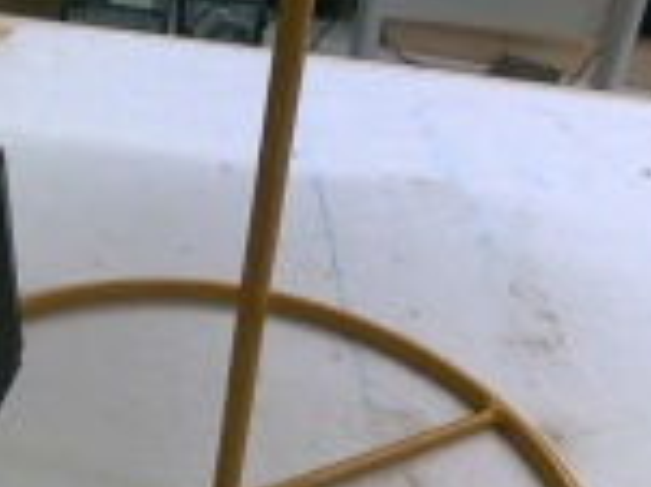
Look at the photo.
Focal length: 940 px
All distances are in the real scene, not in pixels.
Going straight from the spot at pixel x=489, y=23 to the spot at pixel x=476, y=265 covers 1.760 m.
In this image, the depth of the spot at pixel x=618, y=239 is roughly 0.335 m.
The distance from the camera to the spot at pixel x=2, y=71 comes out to 0.383 m.
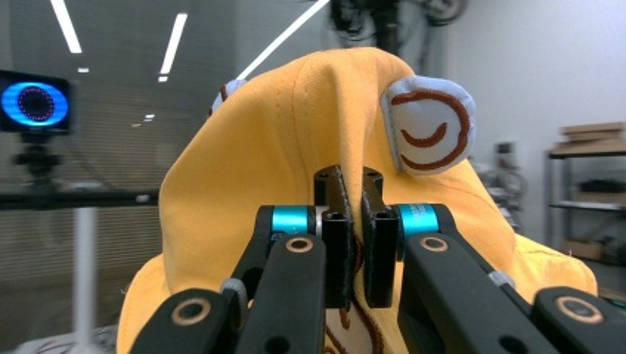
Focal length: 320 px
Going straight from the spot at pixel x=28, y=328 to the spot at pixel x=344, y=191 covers 2.564 m.
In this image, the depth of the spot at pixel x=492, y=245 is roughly 0.157 m.
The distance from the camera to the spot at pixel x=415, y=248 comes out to 0.069 m.
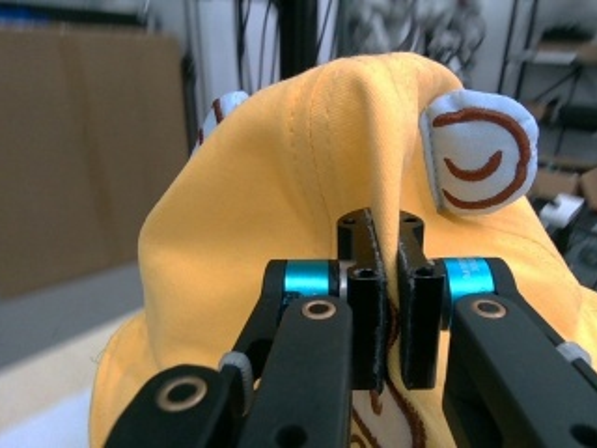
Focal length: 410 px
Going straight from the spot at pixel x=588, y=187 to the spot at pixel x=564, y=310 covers 2.331 m.
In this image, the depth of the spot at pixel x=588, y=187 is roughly 1.989 m.
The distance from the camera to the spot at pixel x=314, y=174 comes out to 0.137 m.
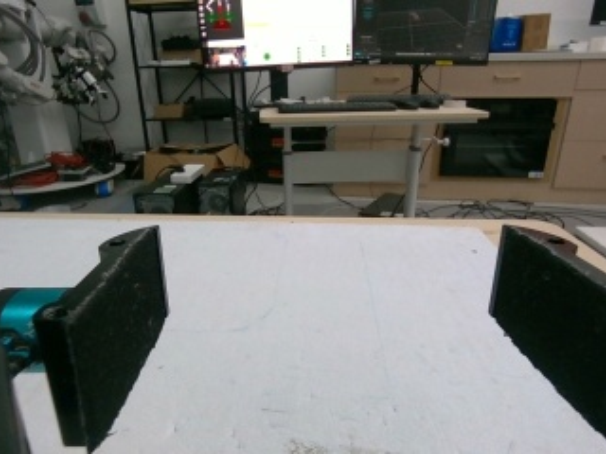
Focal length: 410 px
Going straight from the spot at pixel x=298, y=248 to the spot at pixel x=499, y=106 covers 2.519 m.
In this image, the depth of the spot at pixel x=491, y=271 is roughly 0.345 m.
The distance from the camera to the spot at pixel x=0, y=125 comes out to 2.681 m.
